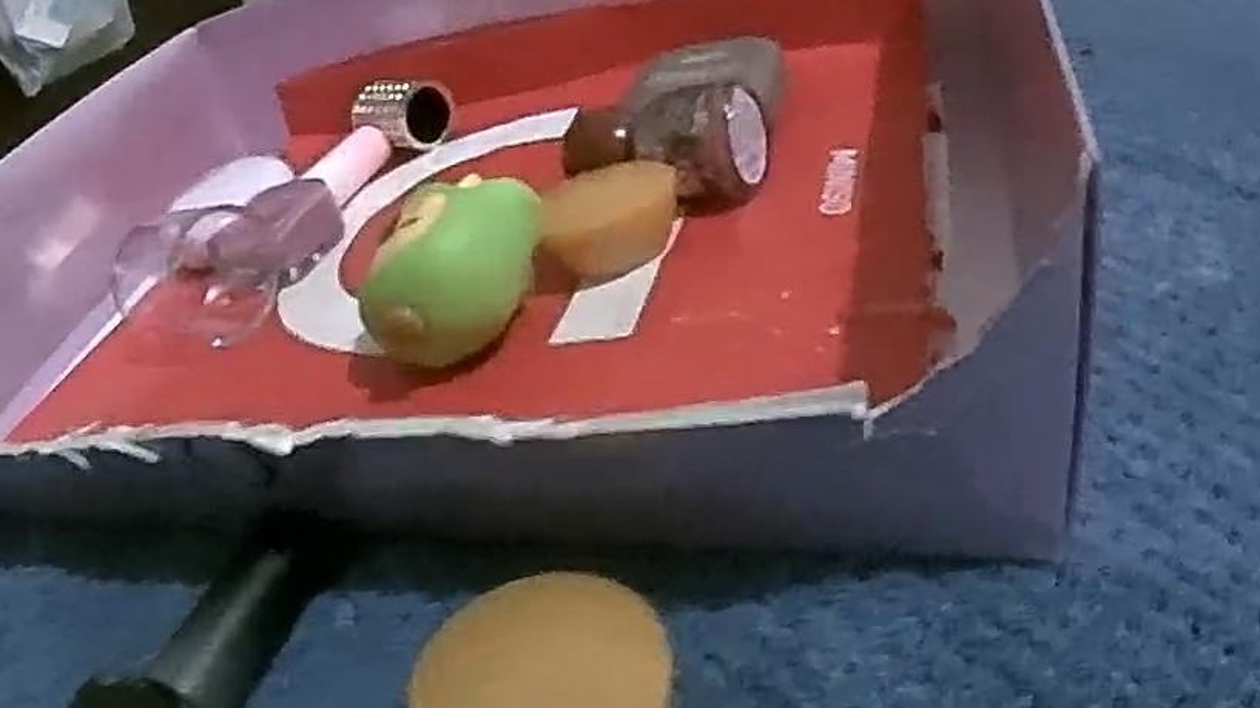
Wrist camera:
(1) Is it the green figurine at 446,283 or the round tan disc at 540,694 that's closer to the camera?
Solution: Looking at the green figurine at 446,283 and the round tan disc at 540,694, what sits nearer the lens is the round tan disc.
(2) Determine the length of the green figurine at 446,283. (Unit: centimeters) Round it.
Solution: The estimate for the length of the green figurine at 446,283 is 5 cm.
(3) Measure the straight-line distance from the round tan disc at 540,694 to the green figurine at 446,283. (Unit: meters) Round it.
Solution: A straight line from the round tan disc at 540,694 to the green figurine at 446,283 would be 0.10 m long.
